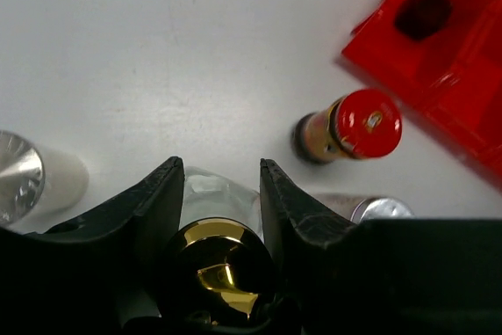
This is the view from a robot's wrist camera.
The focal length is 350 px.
Planning a pinch grasp on the red-lidded jar: how wide is it? Roughly is fine.
Answer:
~6cm.
Compute the depth of the red tray in camera coordinates. Roughly is fine.
Answer:
~41cm.
